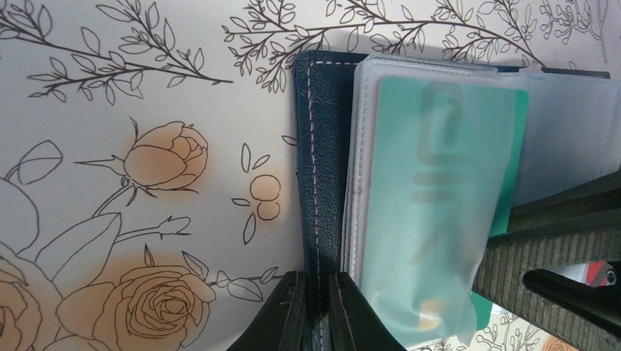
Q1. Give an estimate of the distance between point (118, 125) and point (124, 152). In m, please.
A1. Approximately 0.006 m.

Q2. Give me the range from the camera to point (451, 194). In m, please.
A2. The depth is 0.099 m.

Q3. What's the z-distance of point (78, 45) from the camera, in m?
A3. 0.065 m or so.

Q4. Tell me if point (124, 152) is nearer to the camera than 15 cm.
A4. Yes

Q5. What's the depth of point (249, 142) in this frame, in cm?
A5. I'd say 8.4 cm.

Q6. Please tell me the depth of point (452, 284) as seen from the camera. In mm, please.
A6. Estimated at 107 mm.

